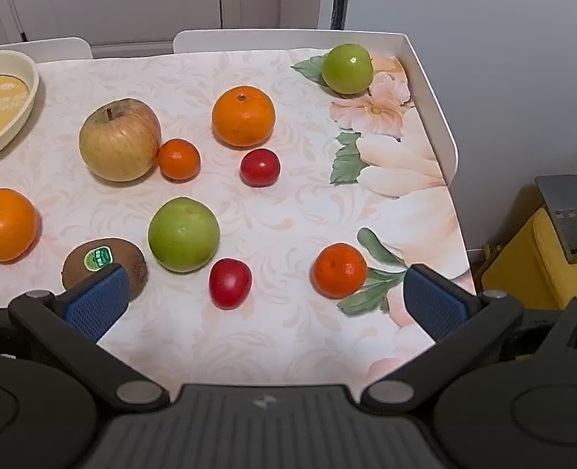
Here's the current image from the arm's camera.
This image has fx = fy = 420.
The estimated depth of the point at <115, 80> from the camera is 0.43 m.
Between the point at <316, 34> and the point at <115, 80>, the distance is 0.23 m.
Looking at the point at <122, 335> and the point at <136, 91>, the camera sits closer to the point at <122, 335>.
